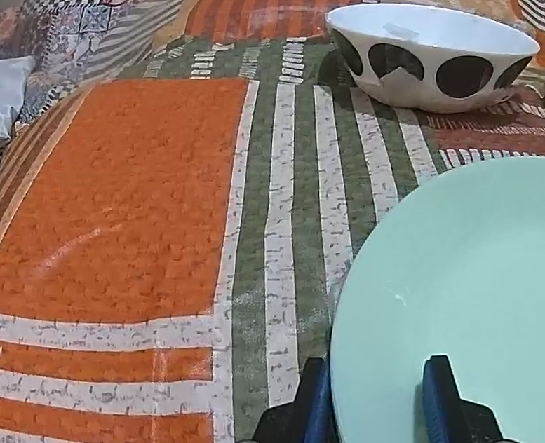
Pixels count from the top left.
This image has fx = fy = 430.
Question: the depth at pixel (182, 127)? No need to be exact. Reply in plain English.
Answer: Depth: 25 centimeters.

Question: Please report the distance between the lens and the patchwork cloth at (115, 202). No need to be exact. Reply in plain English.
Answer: Its depth is about 20 centimeters.

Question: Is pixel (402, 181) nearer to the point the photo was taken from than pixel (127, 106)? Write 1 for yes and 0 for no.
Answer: 1

